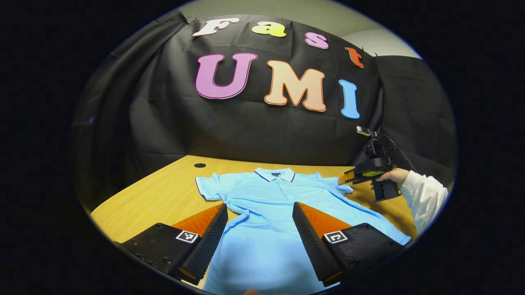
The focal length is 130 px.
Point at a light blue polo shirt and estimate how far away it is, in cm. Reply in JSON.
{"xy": [267, 234], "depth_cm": 19.1}
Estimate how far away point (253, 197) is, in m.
0.318
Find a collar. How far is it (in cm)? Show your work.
Pixel: (287, 175)
Endpoints: (256, 173), (294, 175)
Apparent size = sqrt((294 - 256)^2 + (175 - 173)^2) = 38 px
Actual size ≈ 15.2 cm
Depth = focal length * actual size / apparent size = 130 * 15.2 / 38 = 52.0 cm
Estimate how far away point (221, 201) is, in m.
0.288
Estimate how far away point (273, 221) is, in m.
0.226
